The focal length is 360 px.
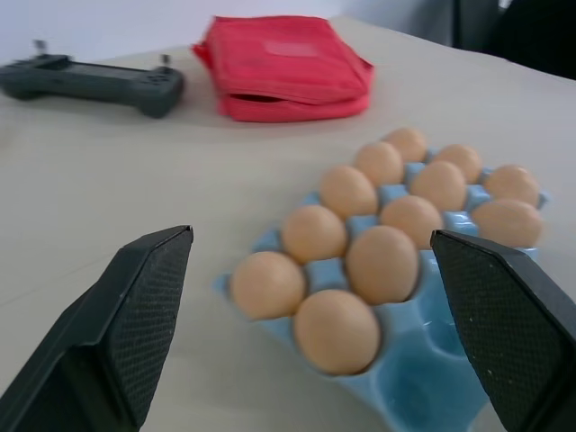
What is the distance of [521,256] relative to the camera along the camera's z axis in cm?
7.4

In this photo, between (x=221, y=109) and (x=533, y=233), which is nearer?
(x=533, y=233)

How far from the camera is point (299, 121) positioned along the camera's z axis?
1.435 feet

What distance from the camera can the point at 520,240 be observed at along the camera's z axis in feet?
0.737

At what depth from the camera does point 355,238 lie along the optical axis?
0.216m

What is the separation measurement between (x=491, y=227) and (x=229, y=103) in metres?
0.296

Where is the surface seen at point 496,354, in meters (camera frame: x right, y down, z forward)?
(0.043, 0.028, 0.072)

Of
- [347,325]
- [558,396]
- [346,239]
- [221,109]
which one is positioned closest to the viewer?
[558,396]

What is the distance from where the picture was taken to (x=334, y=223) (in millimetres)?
219

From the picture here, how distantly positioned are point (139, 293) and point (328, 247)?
0.154 m

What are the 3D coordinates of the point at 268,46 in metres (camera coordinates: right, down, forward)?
(-0.025, -0.232, 0.480)

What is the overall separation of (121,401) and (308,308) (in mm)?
119

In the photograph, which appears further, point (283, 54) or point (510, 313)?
point (283, 54)

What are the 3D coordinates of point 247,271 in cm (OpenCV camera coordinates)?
(-2.2, 3.0, 19.4)

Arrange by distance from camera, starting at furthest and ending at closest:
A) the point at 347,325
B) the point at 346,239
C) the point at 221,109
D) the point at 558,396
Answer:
the point at 221,109 → the point at 346,239 → the point at 347,325 → the point at 558,396

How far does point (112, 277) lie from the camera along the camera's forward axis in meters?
0.067

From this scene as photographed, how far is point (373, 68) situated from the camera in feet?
1.620

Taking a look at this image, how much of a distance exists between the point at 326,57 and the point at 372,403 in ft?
1.411

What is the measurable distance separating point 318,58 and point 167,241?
438 millimetres

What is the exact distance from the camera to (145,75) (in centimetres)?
43.4

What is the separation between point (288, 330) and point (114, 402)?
12.7cm

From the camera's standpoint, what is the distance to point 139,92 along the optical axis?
399 millimetres

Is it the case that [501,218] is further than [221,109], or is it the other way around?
[221,109]
